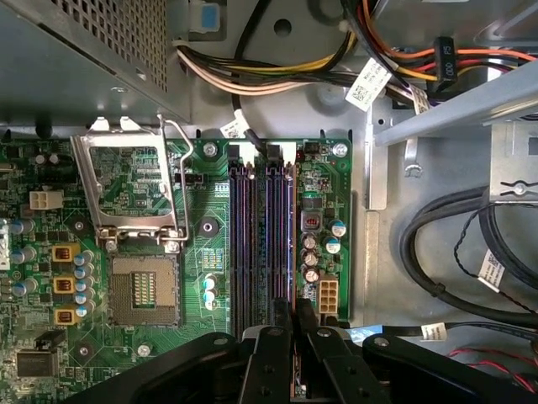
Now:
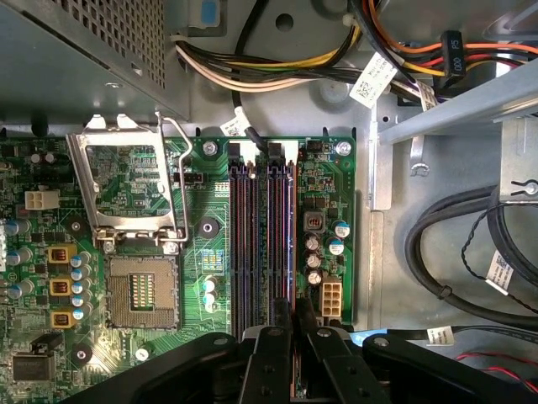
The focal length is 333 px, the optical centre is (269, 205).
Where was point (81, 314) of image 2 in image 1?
[84, 311]
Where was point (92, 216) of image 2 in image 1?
[95, 216]
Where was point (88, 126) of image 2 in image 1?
[92, 128]
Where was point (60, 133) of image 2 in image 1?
[64, 135]
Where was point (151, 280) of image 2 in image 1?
[153, 278]
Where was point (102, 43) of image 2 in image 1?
[109, 50]
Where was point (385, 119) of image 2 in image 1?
[380, 121]
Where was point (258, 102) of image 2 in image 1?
[257, 105]
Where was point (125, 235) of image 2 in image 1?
[127, 234]
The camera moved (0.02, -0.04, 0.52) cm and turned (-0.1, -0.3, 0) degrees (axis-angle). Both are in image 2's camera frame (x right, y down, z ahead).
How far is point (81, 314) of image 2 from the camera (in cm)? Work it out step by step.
Same point in image 1: (84, 311)
Lens distortion: small
With the camera's turn undone = (84, 311) rotated by (0.1, 0.3, 0) degrees = (86, 310)
Shift in x = 86 − 81 = 5 px, too small to triangulate
Estimated depth ≈ 18.2 cm
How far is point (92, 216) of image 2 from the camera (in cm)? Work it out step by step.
Same point in image 1: (95, 216)
Lens distortion: small
With the camera's turn undone = (95, 216) rotated by (0.1, 0.3, 0) degrees = (97, 215)
Shift in x = 97 − 92 = 5 px, too small to triangulate
Estimated depth ≈ 17.7 cm
